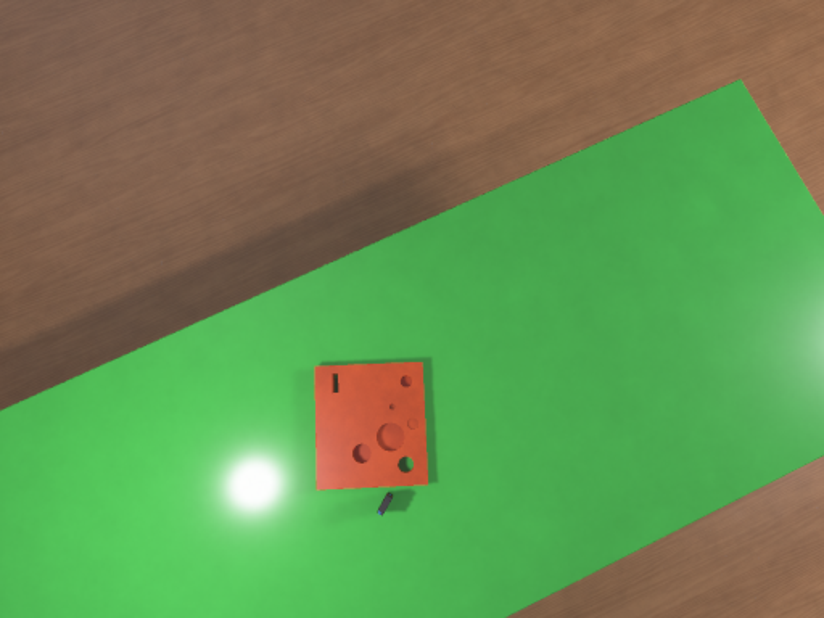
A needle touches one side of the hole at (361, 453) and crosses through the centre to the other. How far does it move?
32 millimeters
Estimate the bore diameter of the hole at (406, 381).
21 millimeters
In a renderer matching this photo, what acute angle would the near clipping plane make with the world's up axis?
80 deg
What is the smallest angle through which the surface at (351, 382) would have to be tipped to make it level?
0 deg
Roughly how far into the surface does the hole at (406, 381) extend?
13 millimeters
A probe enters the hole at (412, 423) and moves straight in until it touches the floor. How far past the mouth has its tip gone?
4 millimeters
